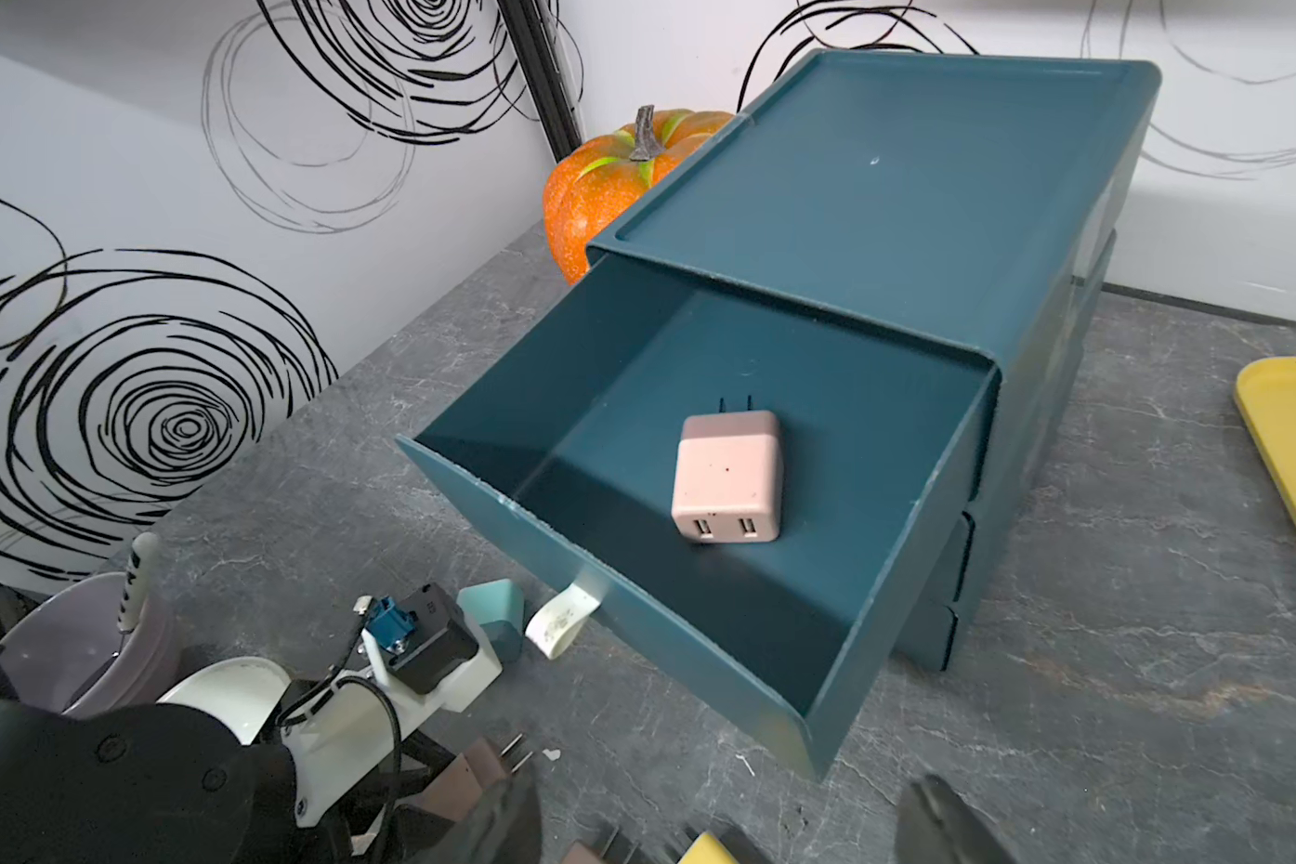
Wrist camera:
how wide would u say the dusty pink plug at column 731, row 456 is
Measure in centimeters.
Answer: Roughly 4.2 centimeters.
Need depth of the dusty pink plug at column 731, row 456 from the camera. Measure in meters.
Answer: Somewhere near 0.246 meters.
